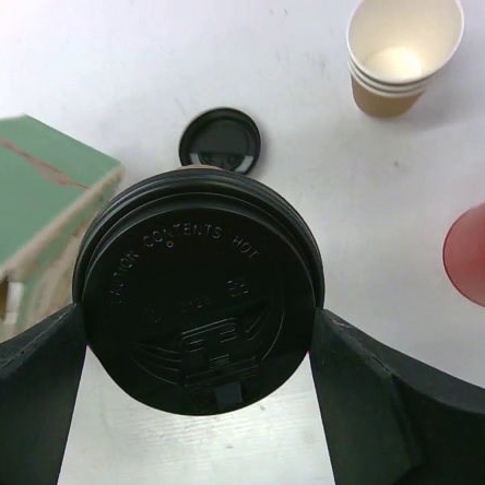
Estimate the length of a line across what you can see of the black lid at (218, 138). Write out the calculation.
Actual span ≈ 8.9 cm
Endpoints: (183, 133), (260, 144)
Span in pixels = √((260 − 183)² + (144 − 133)²) = 78 px
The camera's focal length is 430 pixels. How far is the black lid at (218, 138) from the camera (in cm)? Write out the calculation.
Distance from the camera = focal length × actual span / span in pixels = 430 × 8.9 / 78 = 49.1 cm
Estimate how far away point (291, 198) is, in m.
0.47
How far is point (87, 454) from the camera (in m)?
0.52
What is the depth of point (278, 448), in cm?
45.8
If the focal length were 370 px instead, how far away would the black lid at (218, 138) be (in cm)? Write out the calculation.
Distance from the camera = focal length × actual span / span in pixels = 370 × 8.9 / 78 = 42.2 cm
